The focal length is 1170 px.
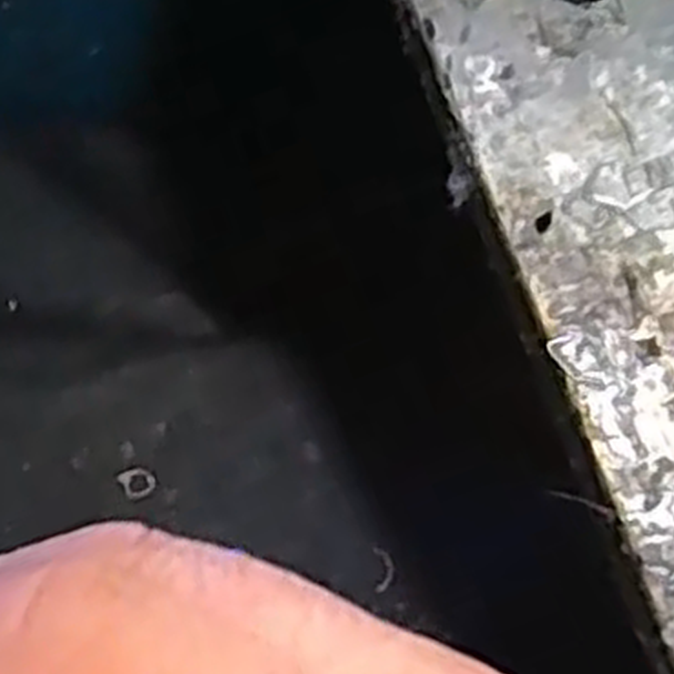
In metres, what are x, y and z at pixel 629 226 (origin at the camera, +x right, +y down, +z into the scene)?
(0.079, -0.031, 0.326)

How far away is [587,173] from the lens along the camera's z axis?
328 millimetres

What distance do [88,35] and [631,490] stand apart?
13.75 inches

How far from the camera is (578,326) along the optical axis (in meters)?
0.32

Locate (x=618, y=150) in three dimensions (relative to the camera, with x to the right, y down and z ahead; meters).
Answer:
(0.078, -0.052, 0.330)

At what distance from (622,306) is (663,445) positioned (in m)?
0.04

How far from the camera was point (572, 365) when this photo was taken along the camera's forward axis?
317 mm

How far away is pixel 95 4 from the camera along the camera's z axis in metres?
0.53

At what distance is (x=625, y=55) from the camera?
13.17 inches

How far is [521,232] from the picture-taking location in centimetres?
32.2

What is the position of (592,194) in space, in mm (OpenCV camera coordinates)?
(70, -40, 327)

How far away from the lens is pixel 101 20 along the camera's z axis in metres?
0.54

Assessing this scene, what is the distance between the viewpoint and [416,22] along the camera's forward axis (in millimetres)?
336

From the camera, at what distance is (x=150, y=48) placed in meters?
0.54
